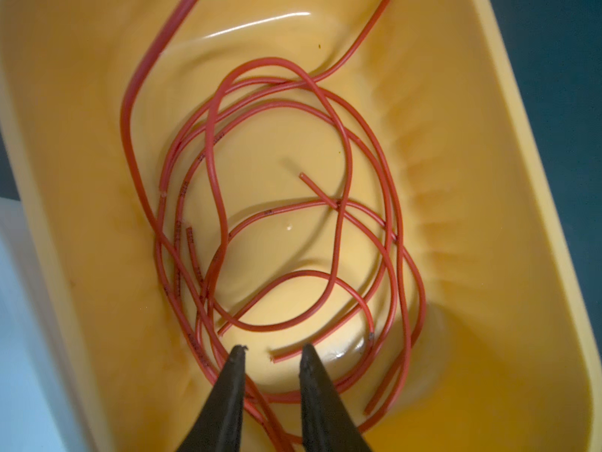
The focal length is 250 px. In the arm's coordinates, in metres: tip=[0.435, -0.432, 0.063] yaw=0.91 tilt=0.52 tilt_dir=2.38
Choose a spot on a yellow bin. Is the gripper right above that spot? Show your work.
Yellow bin: at (461, 196)
Spot straight below the gripper: (264, 322)
Offset right in the image ≈ 0.084 m
Offset up in the image ≈ 0.059 m
Image right, in the arm's axes = (cos(yaw), sin(yaw)) = (cos(0.91), sin(0.91)) = (0.614, 0.790)
Image up, in the arm's axes = (-sin(yaw), cos(yaw)) = (-0.790, 0.614)
Move = offset right * image right + offset up * image up = 0.084 * (0.614, 0.790) + 0.059 * (-0.790, 0.614) = (0.005, 0.103) m
Target = tip + move = (0.435, -0.432) + (0.005, 0.103) = (0.440, -0.329) m
Distance to move = sqrt(0.005^2 + 0.103^2) = 0.103 m
Lined up (within 0.02 m)? 0.103 >= 0.02, so no
